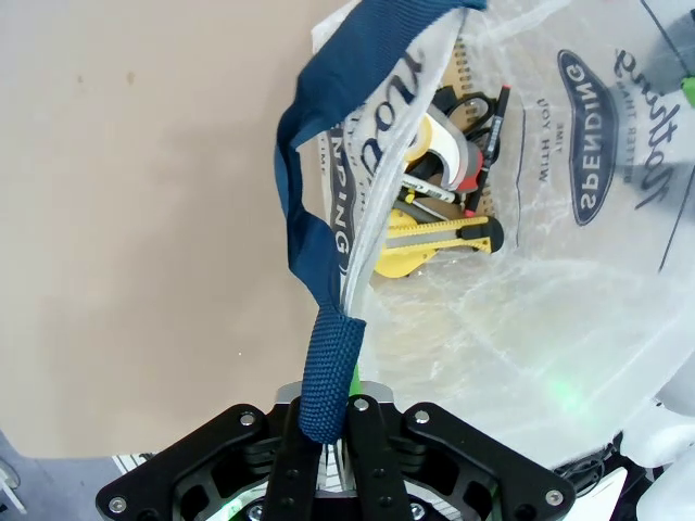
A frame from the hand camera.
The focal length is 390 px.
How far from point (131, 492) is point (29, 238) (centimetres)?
Somewhere around 38.7 centimetres.
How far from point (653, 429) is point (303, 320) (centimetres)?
Somewhere around 61.0 centimetres.
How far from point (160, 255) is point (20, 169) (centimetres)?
Somewhere around 19.0 centimetres.
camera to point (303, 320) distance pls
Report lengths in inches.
Depth: 15.7 inches.
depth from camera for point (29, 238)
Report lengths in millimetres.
Its depth is about 318 millimetres.
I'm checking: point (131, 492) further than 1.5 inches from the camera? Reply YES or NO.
YES
